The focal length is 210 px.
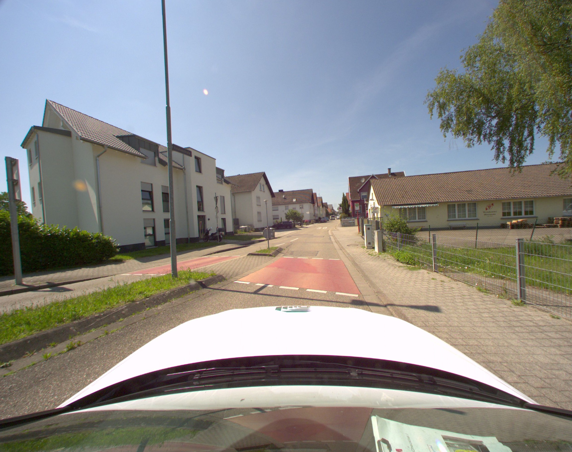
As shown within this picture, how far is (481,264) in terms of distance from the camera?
574 cm

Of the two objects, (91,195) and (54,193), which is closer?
(91,195)

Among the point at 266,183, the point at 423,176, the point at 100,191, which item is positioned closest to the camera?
the point at 100,191

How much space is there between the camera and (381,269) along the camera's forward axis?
7.03 meters

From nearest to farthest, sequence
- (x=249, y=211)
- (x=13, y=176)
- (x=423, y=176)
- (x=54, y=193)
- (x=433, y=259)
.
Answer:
(x=433, y=259) → (x=13, y=176) → (x=54, y=193) → (x=423, y=176) → (x=249, y=211)

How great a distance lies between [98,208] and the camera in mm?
13296

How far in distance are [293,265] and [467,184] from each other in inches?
1002

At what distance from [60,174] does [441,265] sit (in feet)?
73.7

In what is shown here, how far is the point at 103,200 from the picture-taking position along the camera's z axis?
13.6 meters

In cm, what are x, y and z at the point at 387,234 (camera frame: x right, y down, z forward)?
(452, 43, 997)

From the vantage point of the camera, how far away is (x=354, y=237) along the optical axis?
64.3 feet

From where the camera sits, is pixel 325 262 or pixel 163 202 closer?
pixel 325 262

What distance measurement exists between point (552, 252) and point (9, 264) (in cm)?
2114

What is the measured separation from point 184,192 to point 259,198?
799 inches

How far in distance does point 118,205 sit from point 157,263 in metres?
7.08

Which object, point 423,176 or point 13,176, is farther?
point 423,176

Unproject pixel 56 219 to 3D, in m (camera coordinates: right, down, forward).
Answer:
(-15.93, -0.33, 14.59)

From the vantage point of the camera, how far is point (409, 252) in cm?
808

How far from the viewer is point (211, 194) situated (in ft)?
73.1

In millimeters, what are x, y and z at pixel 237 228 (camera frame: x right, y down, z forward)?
(-8795, 687, 36015)

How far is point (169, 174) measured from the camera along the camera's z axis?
5.66m

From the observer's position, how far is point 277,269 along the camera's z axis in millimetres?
7574

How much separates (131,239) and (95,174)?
4.65 metres
